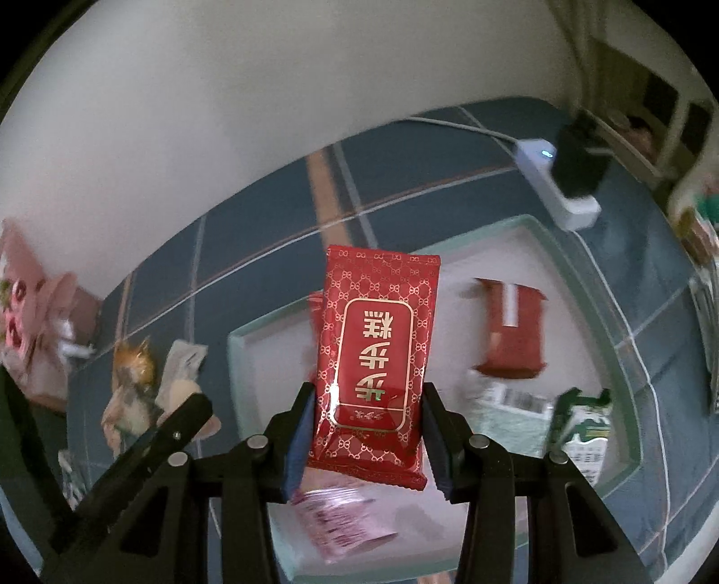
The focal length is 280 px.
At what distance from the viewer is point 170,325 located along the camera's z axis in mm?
313

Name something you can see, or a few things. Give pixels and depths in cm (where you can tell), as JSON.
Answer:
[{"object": "pale green packet", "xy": [508, 409], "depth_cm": 15.4}, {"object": "white power strip", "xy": [547, 188], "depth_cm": 21.6}, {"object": "pink packet", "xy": [342, 521], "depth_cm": 15.0}, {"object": "pink bouquet", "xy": [32, 315]}, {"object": "dark red packet", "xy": [512, 328], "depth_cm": 17.5}, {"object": "tray", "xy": [563, 318], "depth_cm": 18.8}]

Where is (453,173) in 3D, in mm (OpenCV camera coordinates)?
(102, -163, 274)

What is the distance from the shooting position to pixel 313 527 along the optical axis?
0.490 ft

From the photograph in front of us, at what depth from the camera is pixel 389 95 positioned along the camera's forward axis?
0.989ft

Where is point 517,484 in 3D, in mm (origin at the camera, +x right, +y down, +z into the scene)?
(46, 51, 62)

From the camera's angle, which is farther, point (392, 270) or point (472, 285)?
point (472, 285)

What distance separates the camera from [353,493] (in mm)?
171

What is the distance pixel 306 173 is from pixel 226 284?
186 millimetres

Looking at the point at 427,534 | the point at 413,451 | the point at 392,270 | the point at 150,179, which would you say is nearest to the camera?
the point at 413,451

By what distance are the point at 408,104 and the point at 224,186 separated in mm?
310

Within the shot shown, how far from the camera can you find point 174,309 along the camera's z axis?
1.056 feet

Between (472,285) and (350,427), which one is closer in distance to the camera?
(350,427)

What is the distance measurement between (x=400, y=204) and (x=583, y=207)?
0.194 m

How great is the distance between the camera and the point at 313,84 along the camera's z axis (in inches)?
10.45

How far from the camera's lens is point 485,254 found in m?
0.226

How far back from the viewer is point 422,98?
31.1 cm

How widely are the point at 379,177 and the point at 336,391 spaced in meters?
0.271
